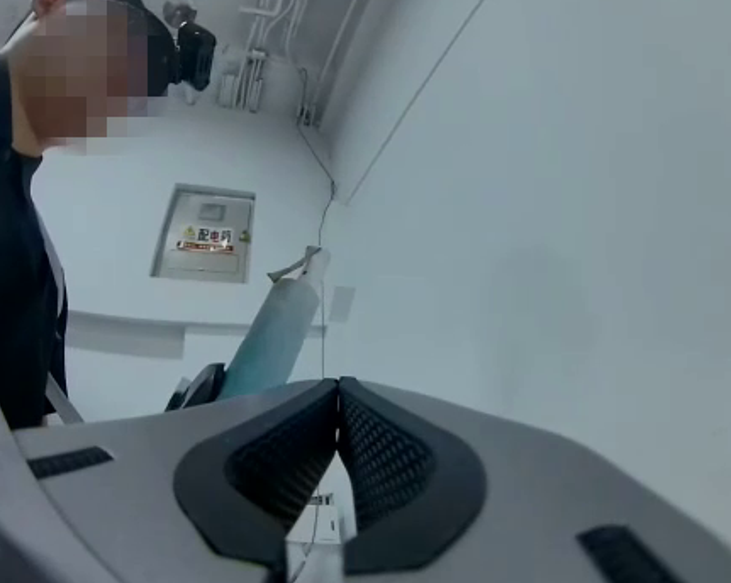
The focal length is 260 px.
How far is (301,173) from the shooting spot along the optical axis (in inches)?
58.75

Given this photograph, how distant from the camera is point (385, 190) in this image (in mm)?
1002

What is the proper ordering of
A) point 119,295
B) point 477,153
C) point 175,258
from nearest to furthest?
point 477,153
point 119,295
point 175,258

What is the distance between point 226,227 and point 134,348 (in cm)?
75.8

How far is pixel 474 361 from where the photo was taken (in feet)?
2.01

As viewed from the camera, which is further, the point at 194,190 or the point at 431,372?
the point at 194,190

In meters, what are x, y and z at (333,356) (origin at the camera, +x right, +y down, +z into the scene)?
(-0.155, 0.324, 1.253)

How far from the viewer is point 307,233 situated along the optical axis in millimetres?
1371

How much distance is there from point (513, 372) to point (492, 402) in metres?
0.09

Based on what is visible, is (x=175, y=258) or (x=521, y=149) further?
(x=175, y=258)

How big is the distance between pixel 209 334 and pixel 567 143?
4.506 feet

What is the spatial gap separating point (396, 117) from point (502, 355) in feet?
3.16

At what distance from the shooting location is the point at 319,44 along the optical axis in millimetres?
1195

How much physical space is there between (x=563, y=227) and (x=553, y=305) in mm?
150

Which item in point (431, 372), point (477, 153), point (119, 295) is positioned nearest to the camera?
point (477, 153)

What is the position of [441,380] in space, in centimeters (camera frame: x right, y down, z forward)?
(21.2, 25.0, 70.0)

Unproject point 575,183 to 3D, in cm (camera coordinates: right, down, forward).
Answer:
(40.5, -18.9, 38.9)

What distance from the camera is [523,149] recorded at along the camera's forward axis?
47.9 centimetres

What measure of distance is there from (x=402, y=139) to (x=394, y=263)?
19.34 inches

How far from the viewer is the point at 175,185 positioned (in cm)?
112.4

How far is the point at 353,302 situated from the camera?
122.3 centimetres

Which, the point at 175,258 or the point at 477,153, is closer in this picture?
the point at 477,153

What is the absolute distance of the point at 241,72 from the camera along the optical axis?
1.22 metres
